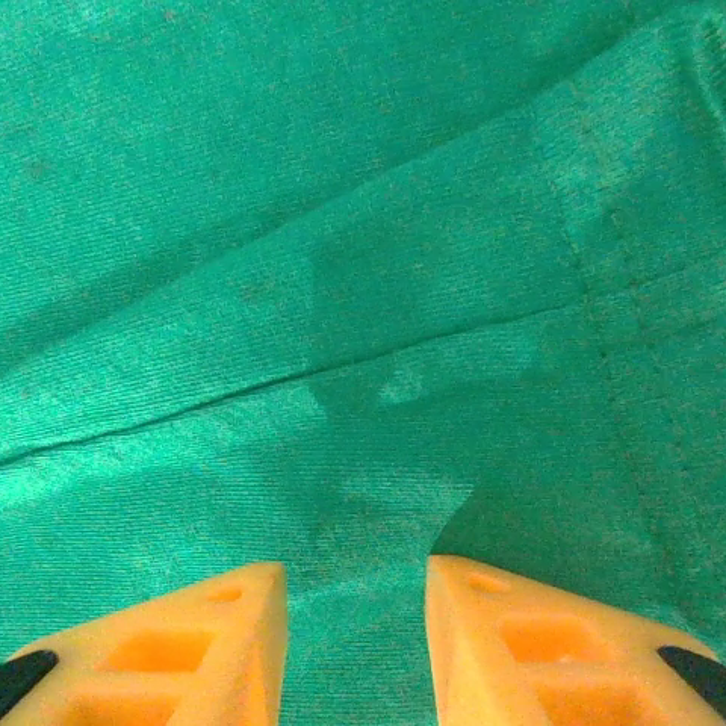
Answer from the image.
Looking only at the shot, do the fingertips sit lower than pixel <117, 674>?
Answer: no
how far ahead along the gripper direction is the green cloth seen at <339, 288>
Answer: 14 mm
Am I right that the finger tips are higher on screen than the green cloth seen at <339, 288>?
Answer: no
